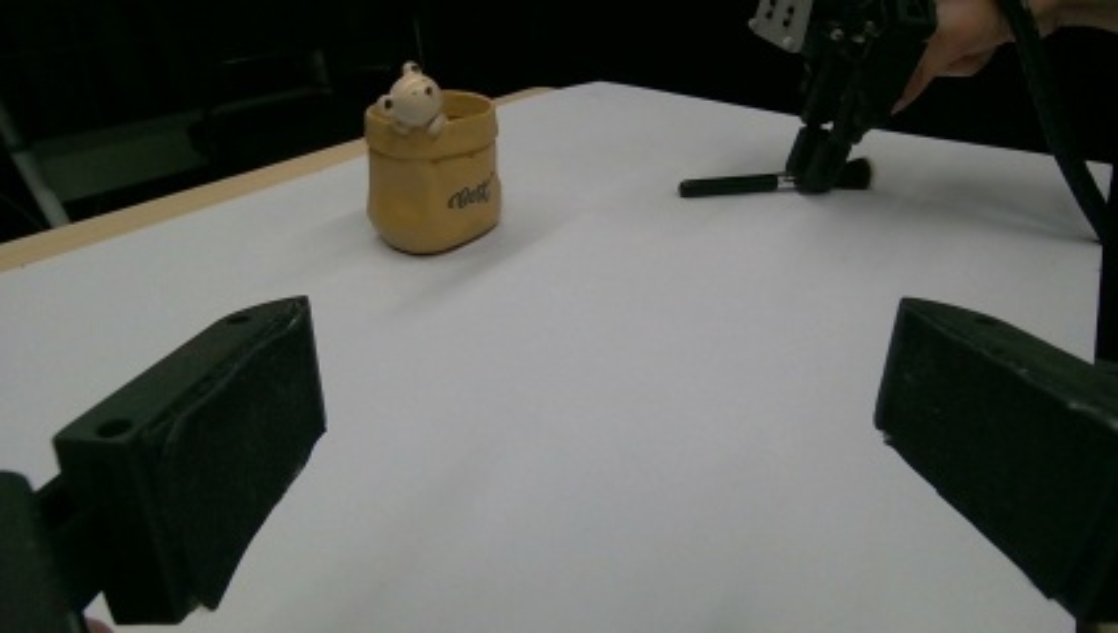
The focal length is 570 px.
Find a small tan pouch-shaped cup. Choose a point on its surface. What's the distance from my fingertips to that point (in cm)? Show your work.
Where the fingertips would meet: pixel (611, 349), depth ≈ 11.2 cm
Small tan pouch-shaped cup: pixel (433, 209), depth ≈ 32.8 cm
Ahead = object depth - fingertip depth = 32.8 - 11.2 = 21.6 cm
Right of the fingertips ≈ -8.1 cm
Down from the fingertips ≈ -6.7 cm
Straight-line distance = sqrt(ahead^2 + right^2 + down^2) = sqrt(21.6^2 + (-8.1)^2 + (-6.7)^2) = 24.0 cm
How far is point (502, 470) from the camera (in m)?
0.209
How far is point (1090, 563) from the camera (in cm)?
6.2
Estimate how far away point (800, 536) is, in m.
0.187
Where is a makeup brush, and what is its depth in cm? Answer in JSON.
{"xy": [855, 178], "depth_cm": 43.3}
